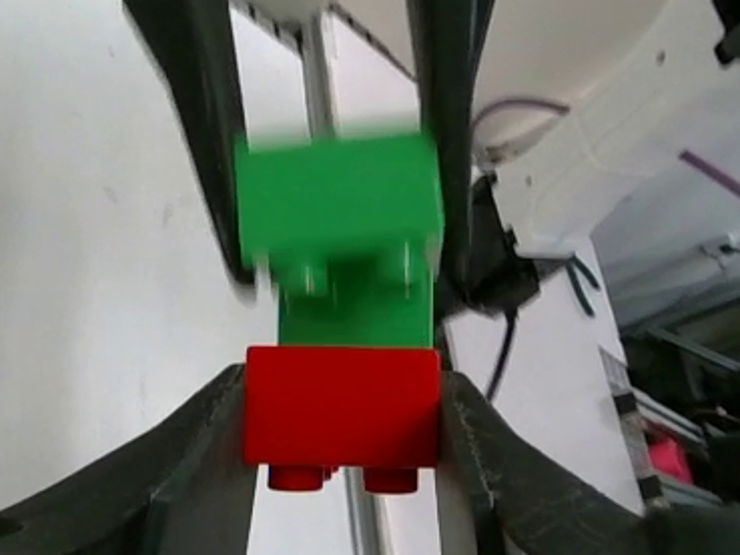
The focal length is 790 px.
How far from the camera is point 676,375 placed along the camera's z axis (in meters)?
2.889

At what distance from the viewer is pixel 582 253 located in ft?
3.601

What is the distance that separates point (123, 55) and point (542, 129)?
53.1 cm

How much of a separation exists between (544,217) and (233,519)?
40.5 cm

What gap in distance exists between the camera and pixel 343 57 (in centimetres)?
74.1

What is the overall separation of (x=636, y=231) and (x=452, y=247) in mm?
1227

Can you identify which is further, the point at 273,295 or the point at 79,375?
the point at 273,295

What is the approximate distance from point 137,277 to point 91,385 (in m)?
0.075

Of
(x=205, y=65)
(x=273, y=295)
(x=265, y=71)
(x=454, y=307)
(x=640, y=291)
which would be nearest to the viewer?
(x=205, y=65)

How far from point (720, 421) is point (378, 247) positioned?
1.232m

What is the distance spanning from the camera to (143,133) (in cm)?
48.5

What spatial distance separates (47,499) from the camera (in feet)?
0.280

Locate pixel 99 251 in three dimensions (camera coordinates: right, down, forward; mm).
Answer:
(-143, -14, 418)

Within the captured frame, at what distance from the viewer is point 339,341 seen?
5.36 inches

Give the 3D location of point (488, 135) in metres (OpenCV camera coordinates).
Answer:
(0.136, -0.163, 0.907)

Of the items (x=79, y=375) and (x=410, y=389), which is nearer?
(x=410, y=389)

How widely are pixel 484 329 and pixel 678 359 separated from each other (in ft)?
7.849

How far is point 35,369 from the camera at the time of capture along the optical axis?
1.178 feet

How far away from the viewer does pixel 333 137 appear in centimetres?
12.3

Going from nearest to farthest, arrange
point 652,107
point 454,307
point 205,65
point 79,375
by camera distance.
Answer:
point 205,65 < point 79,375 < point 652,107 < point 454,307

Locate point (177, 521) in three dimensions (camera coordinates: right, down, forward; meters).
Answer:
(-0.022, 0.028, 0.089)

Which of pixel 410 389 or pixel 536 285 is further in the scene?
pixel 536 285

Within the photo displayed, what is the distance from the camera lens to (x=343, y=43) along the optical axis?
0.753 meters
